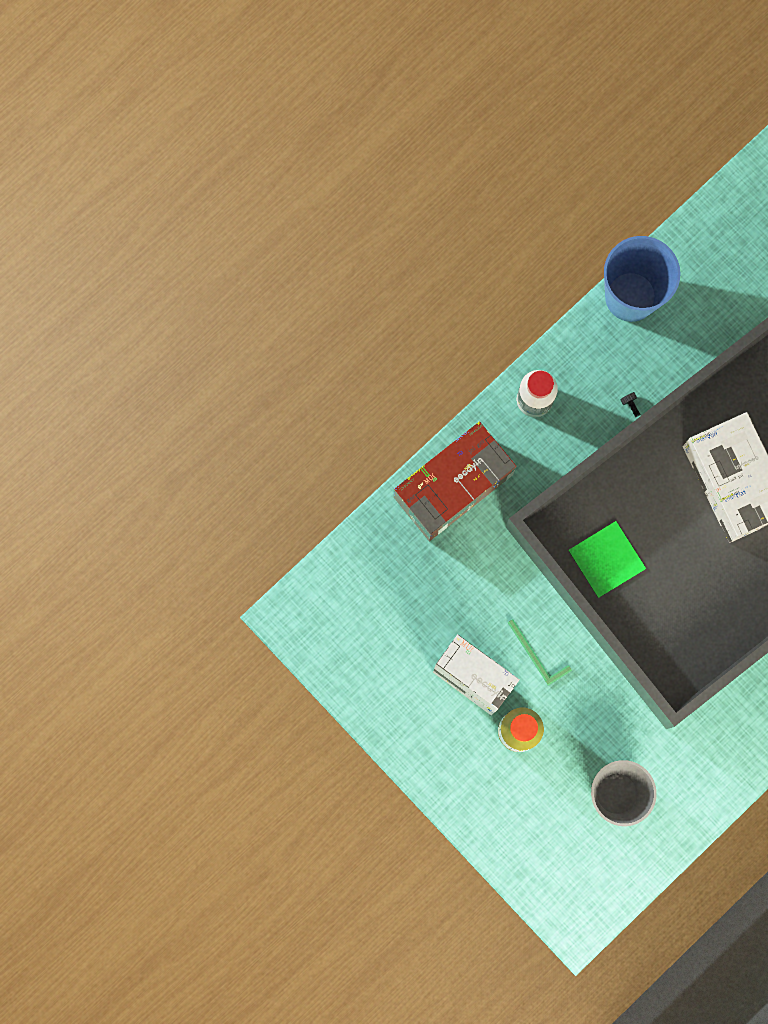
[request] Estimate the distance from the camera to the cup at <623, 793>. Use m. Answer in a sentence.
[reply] The cup at <623, 793> has a depth from the camera of 2.48 m.
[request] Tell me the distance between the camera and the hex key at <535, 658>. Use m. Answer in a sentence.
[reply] Relative to the camera, the hex key at <535, 658> sits at a depth of 2.50 m.
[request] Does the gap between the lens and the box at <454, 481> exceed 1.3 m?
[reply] Yes
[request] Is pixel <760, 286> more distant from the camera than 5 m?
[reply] No
